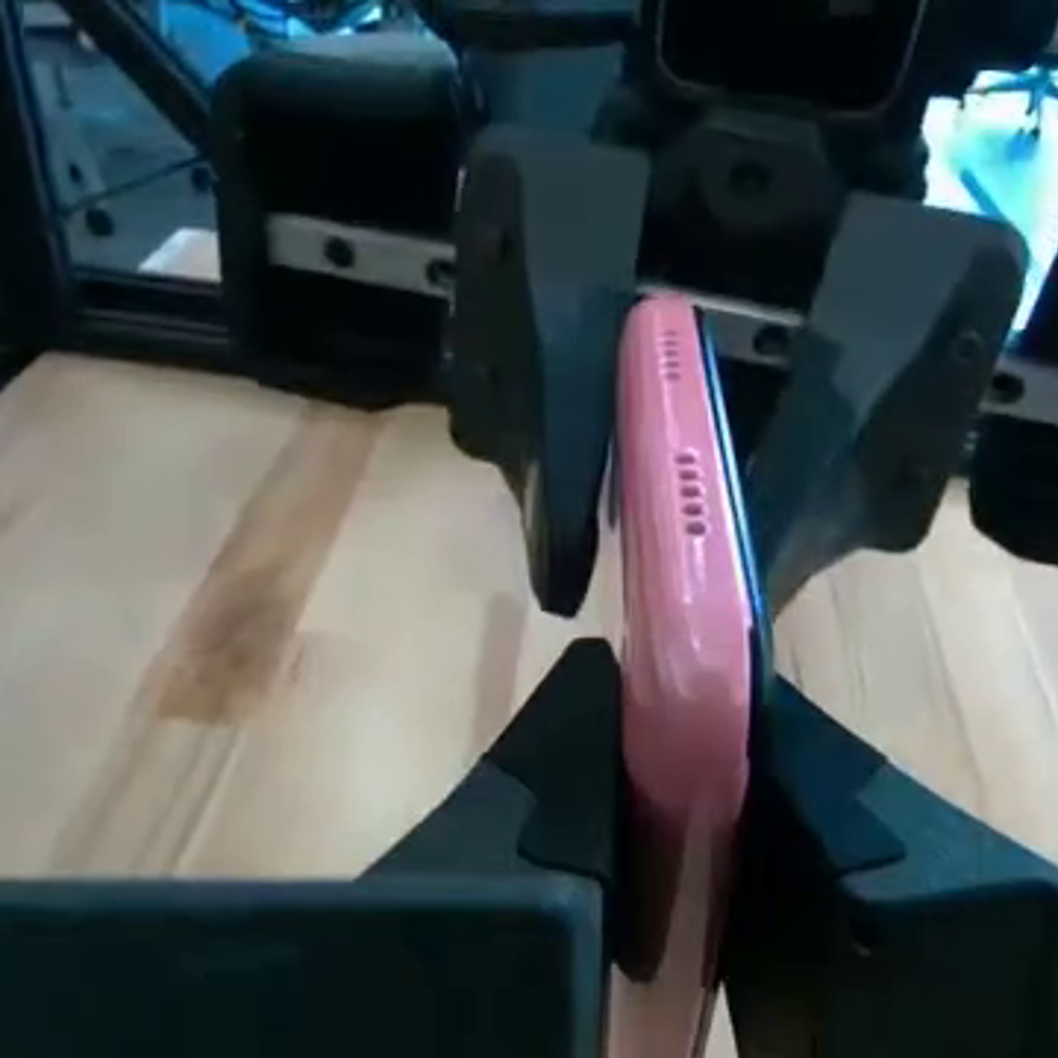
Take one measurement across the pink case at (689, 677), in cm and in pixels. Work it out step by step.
True span ≈ 1.0 cm
Edges: (625, 677), (751, 678)
Span in the image = √((751 − 625)² + (678 − 677)²) = 126 px
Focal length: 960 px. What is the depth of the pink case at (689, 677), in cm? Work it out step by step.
Depth = focal length × true span / span in the image = 960 × 1.0 / 126 = 7.6 cm
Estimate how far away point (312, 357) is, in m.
0.186
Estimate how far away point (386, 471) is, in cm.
49.4
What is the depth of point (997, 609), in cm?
46.1
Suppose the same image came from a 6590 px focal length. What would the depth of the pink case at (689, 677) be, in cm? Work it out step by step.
Depth = focal length × true span / span in the image = 6590 × 1.0 / 126 = 52.3 cm
